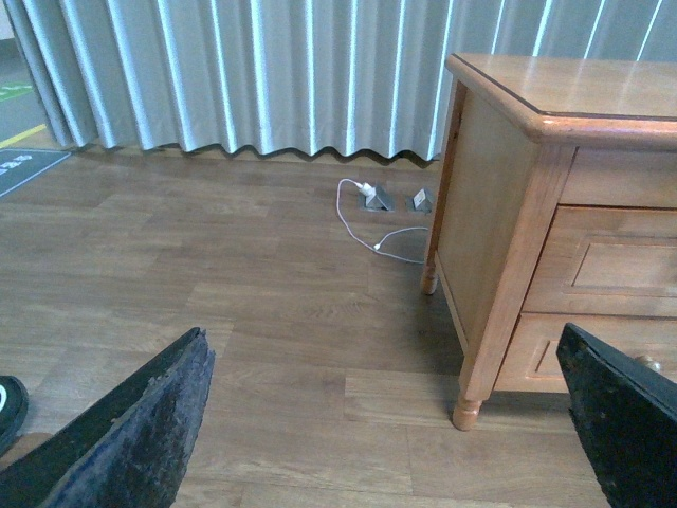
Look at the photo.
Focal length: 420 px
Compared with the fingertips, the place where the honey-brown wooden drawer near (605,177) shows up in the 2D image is higher.
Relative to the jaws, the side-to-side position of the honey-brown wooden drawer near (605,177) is 26 cm to the right.
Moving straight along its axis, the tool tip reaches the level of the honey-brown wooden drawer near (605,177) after 33 cm.
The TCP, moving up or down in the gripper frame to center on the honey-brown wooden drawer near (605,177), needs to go 7 cm down.
